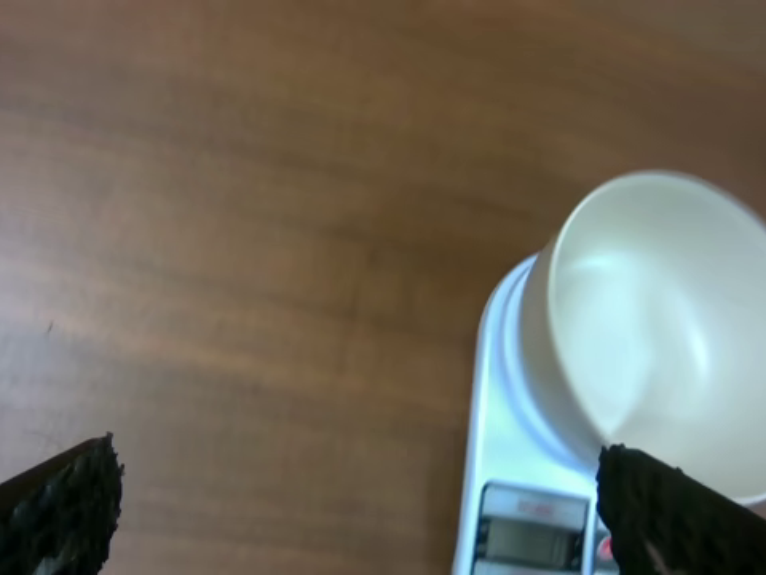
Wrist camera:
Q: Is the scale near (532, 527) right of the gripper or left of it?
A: Right
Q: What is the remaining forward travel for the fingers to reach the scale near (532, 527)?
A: Approximately 129 millimetres
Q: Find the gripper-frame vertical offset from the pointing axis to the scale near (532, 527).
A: Down 174 millimetres
